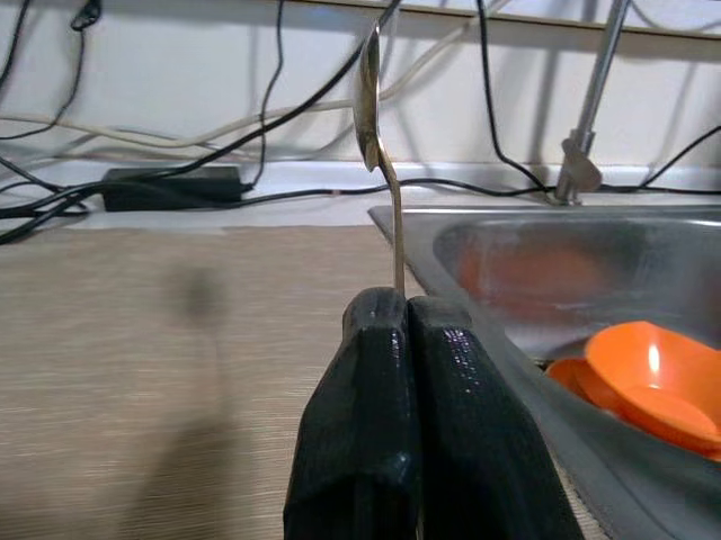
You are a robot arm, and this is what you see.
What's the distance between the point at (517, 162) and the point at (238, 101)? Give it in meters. 0.363
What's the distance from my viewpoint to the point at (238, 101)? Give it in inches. 19.1
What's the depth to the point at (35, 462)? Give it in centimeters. 17.6
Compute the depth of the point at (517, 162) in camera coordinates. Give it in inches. 23.8
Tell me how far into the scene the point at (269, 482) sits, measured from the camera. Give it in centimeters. 17.4
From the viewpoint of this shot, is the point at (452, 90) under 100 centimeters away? yes
